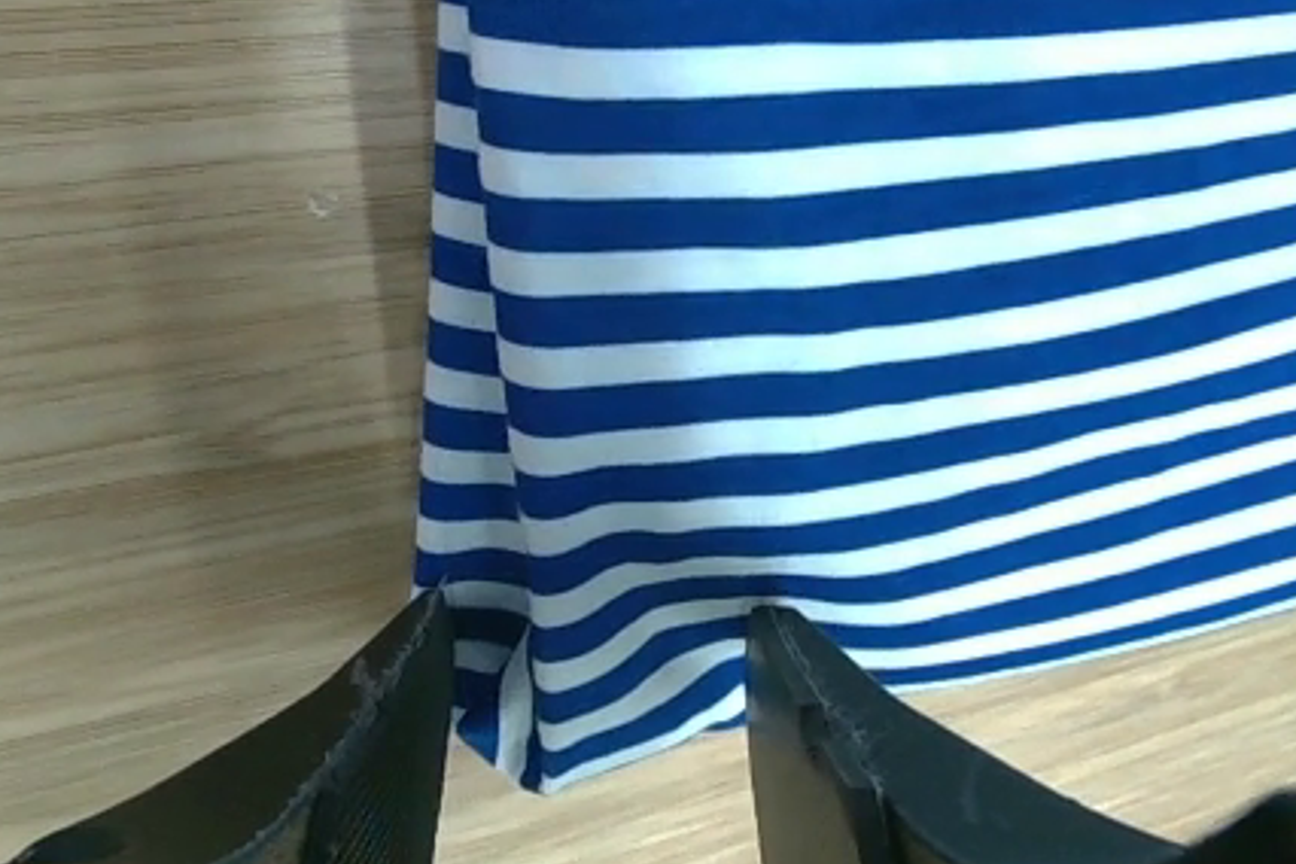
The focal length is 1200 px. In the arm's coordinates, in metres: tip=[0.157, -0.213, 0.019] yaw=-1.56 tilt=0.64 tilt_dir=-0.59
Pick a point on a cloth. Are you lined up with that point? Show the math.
Cloth: at (1005, 174)
Where the gripper would land if lowered straight down: (605, 630)
Gap right in the picture: about 0.049 m
Gap up in the picture: about 0.054 m
Picture right, in the arm's axes = (cos(yaw), sin(yaw)) = (cos(-1.56), sin(-1.56)) = (0.011, -1.000)
Picture up, in the arm's axes = (-sin(yaw), cos(yaw)) = (1.000, 0.011)
Move = gap right * picture right + gap up * picture up = 0.049 * (0.011, -1.000) + 0.054 * (1.000, 0.011) = (0.055, -0.048) m
Target = tip + move = (0.157, -0.213) + (0.055, -0.048) = (0.212, -0.261) m
Length of the move = sqrt(0.055^2 + (-0.048)^2) = 0.073 m
Lined up (within 0.02 m)? 0.073 >= 0.02, so no
